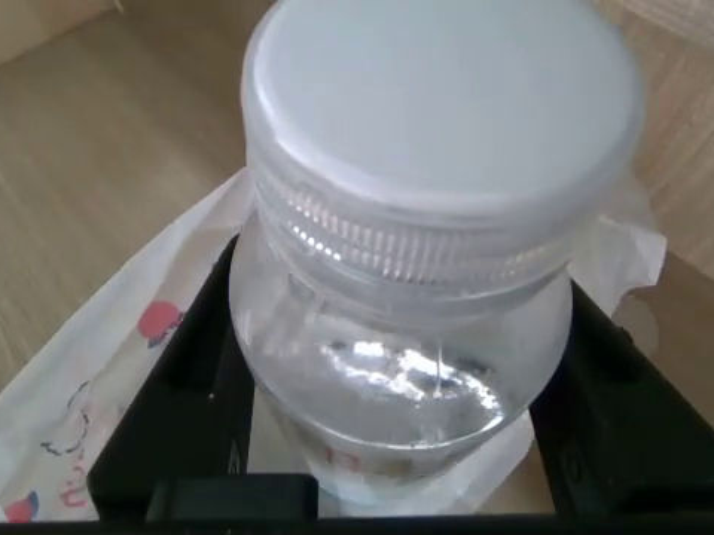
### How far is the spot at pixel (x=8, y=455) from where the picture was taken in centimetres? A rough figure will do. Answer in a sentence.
Looking through the camera, the spot at pixel (x=8, y=455) is about 24cm away.

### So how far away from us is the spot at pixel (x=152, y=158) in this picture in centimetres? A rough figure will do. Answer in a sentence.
The photo places the spot at pixel (x=152, y=158) at a depth of 34cm.

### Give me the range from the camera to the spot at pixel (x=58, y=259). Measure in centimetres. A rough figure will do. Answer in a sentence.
Seen from the camera, the spot at pixel (x=58, y=259) lies at a depth of 31cm.

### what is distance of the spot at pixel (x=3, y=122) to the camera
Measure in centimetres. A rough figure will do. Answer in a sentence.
The range from the camera to the spot at pixel (x=3, y=122) is 37cm.

